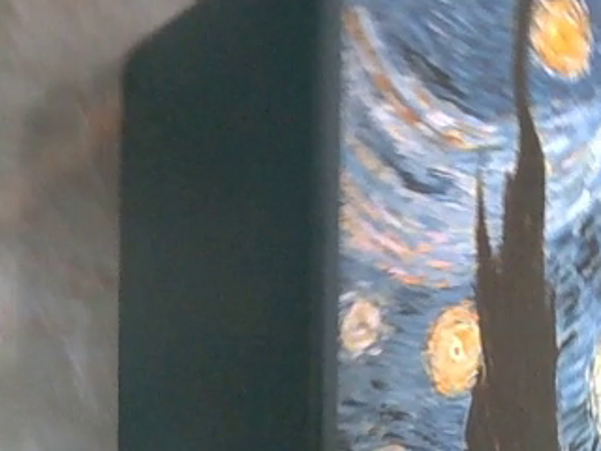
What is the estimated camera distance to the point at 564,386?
94mm

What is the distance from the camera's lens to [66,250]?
0.449ft

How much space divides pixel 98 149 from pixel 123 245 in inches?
0.73

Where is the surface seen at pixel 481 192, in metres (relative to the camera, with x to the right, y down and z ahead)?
(0.021, -0.004, 0.087)

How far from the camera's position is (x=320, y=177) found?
3.01 inches

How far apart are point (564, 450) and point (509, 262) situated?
0.088 feet

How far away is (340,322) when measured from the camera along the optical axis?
7.5 centimetres

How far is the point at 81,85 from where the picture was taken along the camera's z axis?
14.0 centimetres

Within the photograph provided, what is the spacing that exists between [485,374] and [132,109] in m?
0.084

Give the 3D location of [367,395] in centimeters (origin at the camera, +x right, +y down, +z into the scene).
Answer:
(0.7, 1.8, 7.6)

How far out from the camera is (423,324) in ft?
0.265

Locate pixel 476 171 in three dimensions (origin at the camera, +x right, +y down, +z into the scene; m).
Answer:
(0.021, -0.006, 0.087)

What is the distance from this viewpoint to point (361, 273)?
0.077 meters

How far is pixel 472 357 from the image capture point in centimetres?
8.5

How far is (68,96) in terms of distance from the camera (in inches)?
5.46

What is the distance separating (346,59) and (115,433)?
0.305 feet
